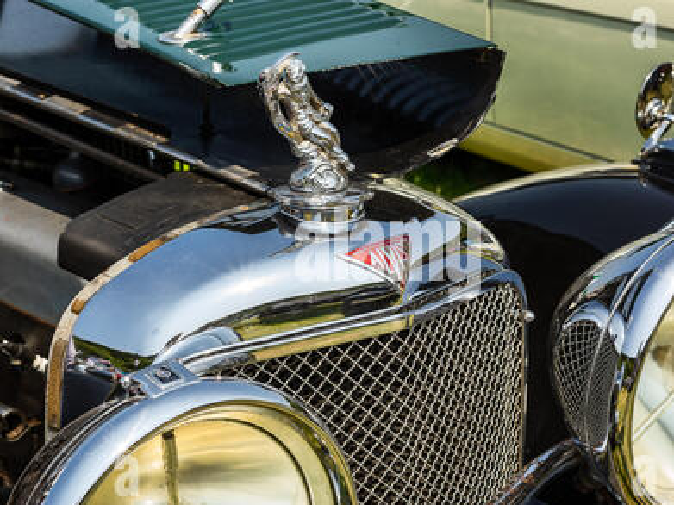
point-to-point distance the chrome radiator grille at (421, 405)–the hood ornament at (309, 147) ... 0.25 m
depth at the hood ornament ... 1.50 m
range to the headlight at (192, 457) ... 1.37 m
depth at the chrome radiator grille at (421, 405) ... 1.54 m
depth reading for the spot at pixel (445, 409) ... 1.58 m
